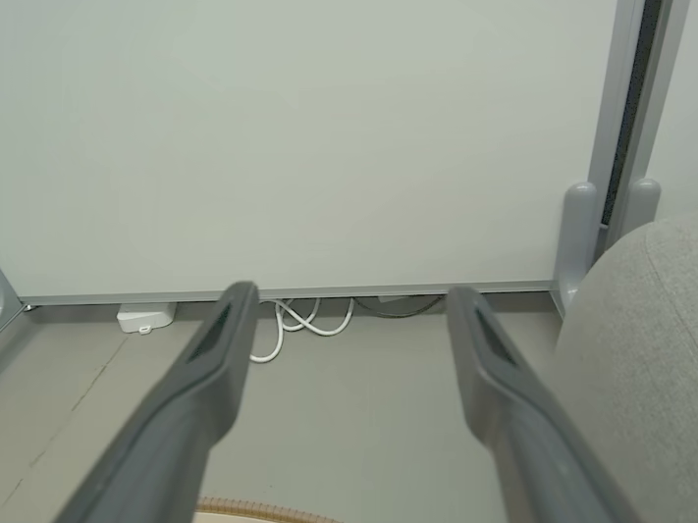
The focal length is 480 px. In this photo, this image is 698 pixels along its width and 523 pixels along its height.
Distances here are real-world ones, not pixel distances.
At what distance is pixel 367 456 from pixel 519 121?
468 mm

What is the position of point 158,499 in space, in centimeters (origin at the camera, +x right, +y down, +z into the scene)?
(-2.5, 3.2, 6.3)

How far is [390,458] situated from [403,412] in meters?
0.07

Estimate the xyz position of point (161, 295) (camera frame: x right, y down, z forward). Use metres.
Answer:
(-0.322, 0.059, 0.825)

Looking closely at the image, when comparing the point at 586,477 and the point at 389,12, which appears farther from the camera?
the point at 389,12

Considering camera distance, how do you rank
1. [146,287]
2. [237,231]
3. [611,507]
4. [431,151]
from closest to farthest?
1. [611,507]
2. [431,151]
3. [237,231]
4. [146,287]

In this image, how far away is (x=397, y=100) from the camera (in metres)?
0.60

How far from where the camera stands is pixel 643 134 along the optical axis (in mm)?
589

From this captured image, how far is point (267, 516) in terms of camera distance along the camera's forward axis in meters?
0.40

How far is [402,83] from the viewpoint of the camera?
1.919 ft

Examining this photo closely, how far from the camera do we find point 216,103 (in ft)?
2.04

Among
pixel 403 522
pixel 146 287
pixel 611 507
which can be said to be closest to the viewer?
pixel 611 507

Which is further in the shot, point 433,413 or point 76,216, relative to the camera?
point 76,216

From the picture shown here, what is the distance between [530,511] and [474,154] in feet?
1.98

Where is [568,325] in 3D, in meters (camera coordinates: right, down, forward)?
(0.202, 0.059, 0.432)

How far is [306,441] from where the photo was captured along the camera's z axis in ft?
2.09

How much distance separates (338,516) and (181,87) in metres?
0.56

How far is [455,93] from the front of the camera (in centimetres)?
58.5

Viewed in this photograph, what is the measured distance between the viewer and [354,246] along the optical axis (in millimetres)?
729

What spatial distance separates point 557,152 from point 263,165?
390 millimetres

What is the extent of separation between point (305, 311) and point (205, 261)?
0.638ft

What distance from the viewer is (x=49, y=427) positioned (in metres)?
0.70

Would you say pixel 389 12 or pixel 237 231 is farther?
pixel 237 231
